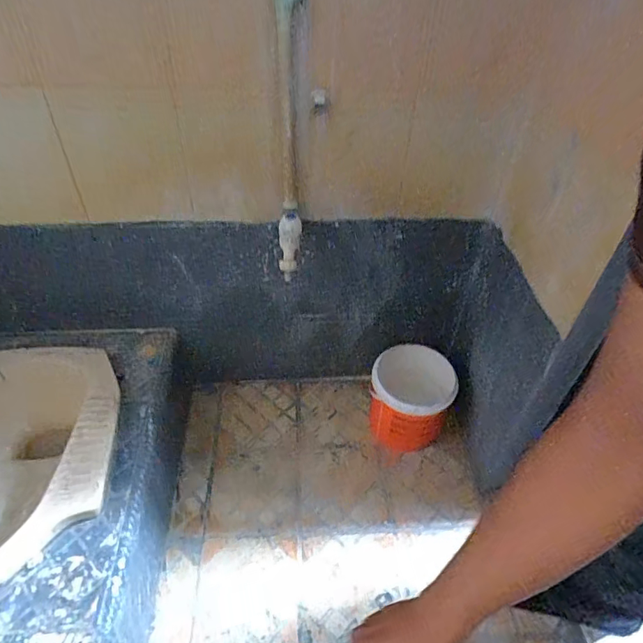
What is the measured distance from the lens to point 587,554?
391 millimetres

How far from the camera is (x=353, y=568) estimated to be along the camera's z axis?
0.960 m

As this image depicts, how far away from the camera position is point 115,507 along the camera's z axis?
2.684 ft

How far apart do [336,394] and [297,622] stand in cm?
56.0

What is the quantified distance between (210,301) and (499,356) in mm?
710

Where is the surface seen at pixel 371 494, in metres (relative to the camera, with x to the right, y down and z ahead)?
(0.119, 0.415, 1.101)

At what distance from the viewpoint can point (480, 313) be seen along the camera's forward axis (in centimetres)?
108.3

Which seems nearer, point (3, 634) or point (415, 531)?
point (3, 634)

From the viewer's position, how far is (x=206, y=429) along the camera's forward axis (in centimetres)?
116.1

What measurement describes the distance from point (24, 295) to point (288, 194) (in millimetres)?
623

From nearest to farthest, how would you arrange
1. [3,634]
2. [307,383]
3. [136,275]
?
[3,634]
[136,275]
[307,383]

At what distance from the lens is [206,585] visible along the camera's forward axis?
932 mm

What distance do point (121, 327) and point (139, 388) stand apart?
0.583 ft

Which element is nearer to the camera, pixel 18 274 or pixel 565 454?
pixel 565 454

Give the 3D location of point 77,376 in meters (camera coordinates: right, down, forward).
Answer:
(-0.549, 0.125, 1.035)

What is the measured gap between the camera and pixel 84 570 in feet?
2.437

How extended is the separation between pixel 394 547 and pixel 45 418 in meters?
0.810

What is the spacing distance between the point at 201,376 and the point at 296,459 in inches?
12.90

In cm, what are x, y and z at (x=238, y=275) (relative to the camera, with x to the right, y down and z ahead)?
(-19.4, -10.9, 107.8)

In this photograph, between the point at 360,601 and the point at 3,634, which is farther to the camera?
the point at 360,601

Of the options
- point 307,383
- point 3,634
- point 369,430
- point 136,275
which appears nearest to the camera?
point 3,634

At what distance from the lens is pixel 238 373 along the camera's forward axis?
4.104 feet

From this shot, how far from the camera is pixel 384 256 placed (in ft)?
3.503
